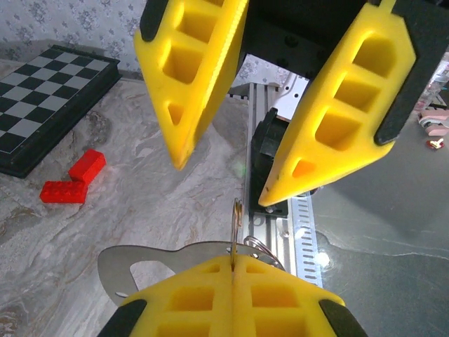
Q: Suppose a robot must pull the chessboard located at (50, 93), not push it, so it lines up with the image centre. Which side of the chessboard located at (50, 93) should the gripper hold, right or left?
A: right
Q: If the arm reached for the image centre instead of the red plastic block located at (89, 165), which way would it be off from the red plastic block located at (89, 165), right or left?
A: right
